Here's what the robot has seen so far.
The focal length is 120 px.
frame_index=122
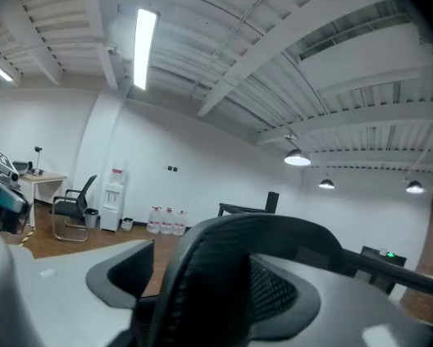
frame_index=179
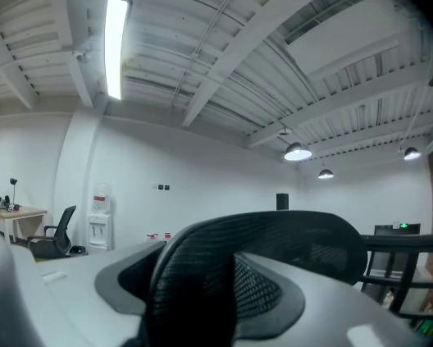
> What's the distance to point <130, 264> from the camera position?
0.2 ft
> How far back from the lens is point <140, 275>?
0.2 ft
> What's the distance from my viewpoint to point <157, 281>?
0.2 ft
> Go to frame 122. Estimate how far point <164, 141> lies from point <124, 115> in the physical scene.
3.7 ft
